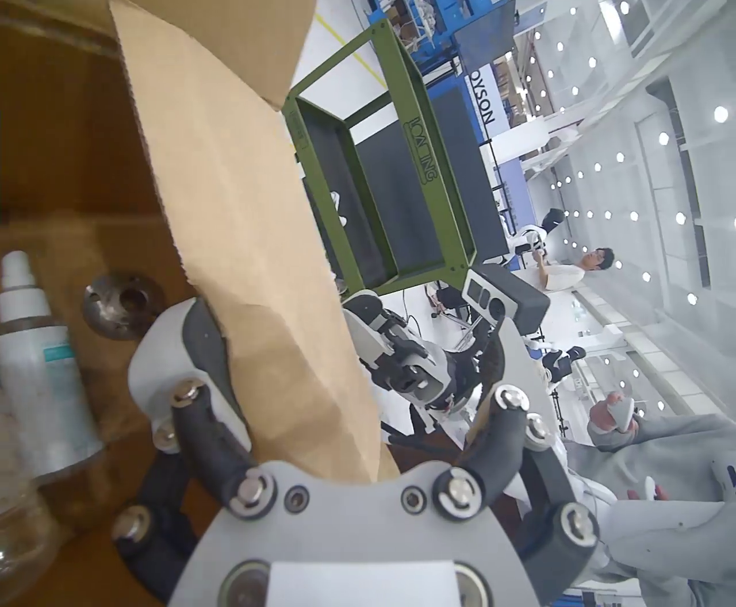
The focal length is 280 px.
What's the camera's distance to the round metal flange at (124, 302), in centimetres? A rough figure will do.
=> 21 centimetres.
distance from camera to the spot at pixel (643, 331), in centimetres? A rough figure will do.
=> 461 centimetres.
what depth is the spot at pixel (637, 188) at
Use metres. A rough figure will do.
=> 4.43 metres.
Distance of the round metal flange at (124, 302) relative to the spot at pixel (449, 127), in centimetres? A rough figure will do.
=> 137 centimetres.
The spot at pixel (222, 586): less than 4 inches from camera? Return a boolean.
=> True
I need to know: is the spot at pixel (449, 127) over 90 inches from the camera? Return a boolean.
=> False
